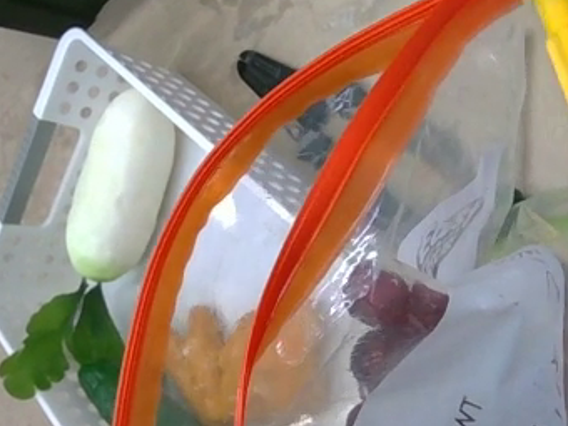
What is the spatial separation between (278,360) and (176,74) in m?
0.375

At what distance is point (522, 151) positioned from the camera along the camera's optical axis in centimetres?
34.3

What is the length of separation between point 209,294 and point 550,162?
223mm

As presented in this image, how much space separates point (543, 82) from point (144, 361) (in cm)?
25.2

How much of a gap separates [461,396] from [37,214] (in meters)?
0.420

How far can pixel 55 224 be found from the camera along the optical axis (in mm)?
498

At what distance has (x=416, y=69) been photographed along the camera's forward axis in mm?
141

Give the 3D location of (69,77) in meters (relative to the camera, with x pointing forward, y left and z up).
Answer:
(0.453, 0.134, 0.083)

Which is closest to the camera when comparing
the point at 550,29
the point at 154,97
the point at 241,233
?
the point at 550,29

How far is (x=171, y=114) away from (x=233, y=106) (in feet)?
0.267

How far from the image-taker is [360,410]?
138mm

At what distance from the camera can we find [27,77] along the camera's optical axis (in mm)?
627

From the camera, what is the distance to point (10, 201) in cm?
47.8

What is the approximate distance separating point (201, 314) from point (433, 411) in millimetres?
328

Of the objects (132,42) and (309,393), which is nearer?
(309,393)

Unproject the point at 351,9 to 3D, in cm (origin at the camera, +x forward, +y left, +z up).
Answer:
(41.1, -3.6, 11.1)

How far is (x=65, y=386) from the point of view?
460 millimetres

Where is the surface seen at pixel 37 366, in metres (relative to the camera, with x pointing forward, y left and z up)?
(0.446, 0.157, -0.097)

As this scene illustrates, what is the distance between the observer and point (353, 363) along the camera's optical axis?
0.142 m

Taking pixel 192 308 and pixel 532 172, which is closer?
pixel 532 172

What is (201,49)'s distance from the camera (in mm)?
487

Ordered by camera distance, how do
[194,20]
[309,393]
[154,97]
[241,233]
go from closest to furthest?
[309,393] < [154,97] < [241,233] < [194,20]
